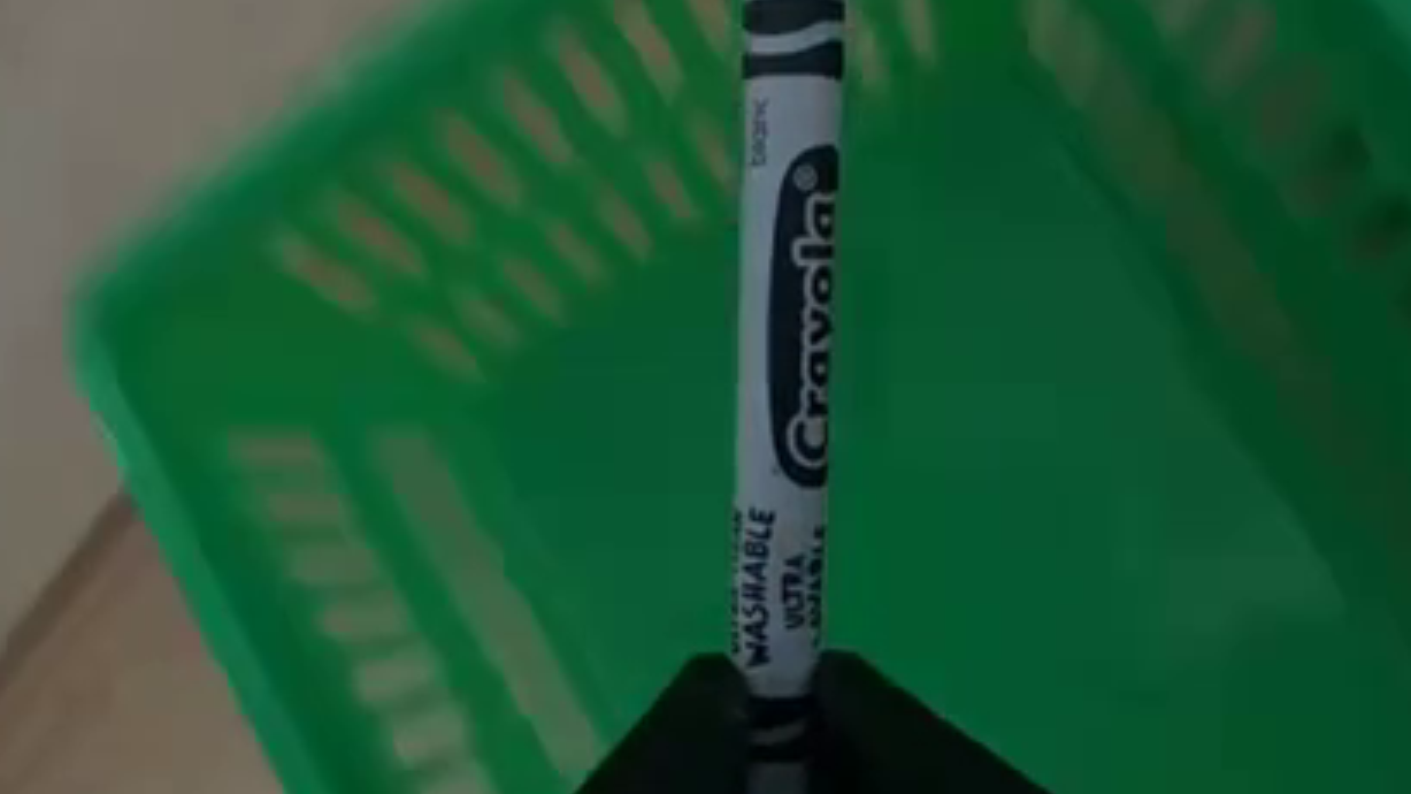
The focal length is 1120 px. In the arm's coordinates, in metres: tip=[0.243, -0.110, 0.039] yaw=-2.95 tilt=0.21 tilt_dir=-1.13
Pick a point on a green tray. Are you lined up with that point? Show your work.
Green tray: pixel (1302, 519)
Spot straight below the gripper: (769, 606)
Offset right in the image ≈ 0.067 m
Offset up in the image ≈ 0.014 m
Image right, in the arm's axes = (cos(yaw), sin(yaw)) = (cos(-2.95), sin(-2.95)) = (-0.982, -0.190)
Image up, in the arm's axes = (-sin(yaw), cos(yaw)) = (0.190, -0.982)
Move = offset right × image right + offset up × image up = 0.067 × (-0.982, -0.190) + 0.014 × (0.190, -0.982) = (-0.063, -0.026) m
Goal = tip + move = (0.243, -0.110) + (-0.063, -0.026) = (0.180, -0.136) m
Distance to move = √((-0.063)² + (-0.026)²) = 0.068 m
Lined up (within 0.02 m)? 0.068 ≥ 0.02, so no
